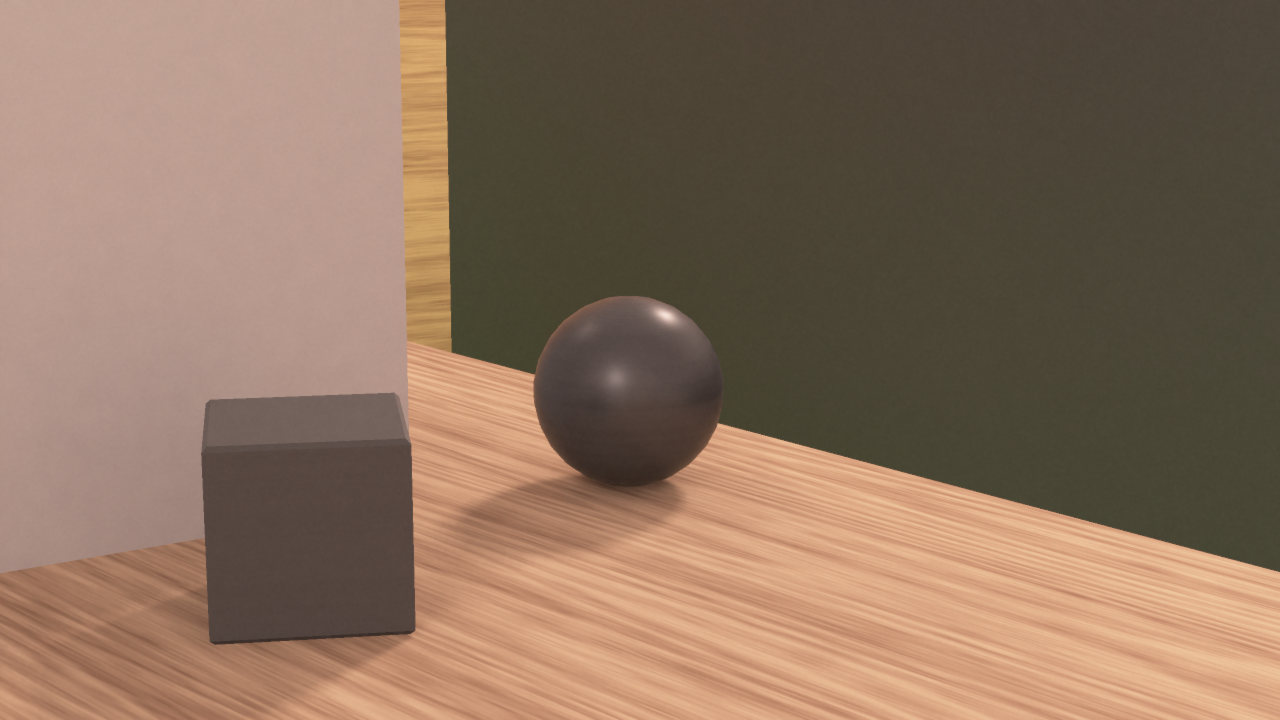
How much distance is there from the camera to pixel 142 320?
0.53m

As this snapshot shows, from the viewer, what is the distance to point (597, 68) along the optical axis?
1.21 metres

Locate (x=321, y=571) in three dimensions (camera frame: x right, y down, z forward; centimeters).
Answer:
(-6.7, 4.4, 47.5)

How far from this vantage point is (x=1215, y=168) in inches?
36.88

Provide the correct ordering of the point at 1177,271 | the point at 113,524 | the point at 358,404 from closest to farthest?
the point at 358,404 → the point at 113,524 → the point at 1177,271

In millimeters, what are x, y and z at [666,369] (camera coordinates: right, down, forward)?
(7, 2, 569)

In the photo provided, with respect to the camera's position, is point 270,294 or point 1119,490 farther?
point 1119,490

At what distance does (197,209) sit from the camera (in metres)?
0.53

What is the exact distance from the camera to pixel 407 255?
3.25m

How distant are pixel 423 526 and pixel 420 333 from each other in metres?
2.74

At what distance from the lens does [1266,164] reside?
0.92m

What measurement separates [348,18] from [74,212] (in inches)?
3.19

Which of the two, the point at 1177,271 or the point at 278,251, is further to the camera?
the point at 1177,271

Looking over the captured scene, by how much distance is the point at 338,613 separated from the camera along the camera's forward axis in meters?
0.48

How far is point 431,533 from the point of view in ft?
1.81

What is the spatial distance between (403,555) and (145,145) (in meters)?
0.12

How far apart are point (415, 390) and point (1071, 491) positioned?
418 millimetres
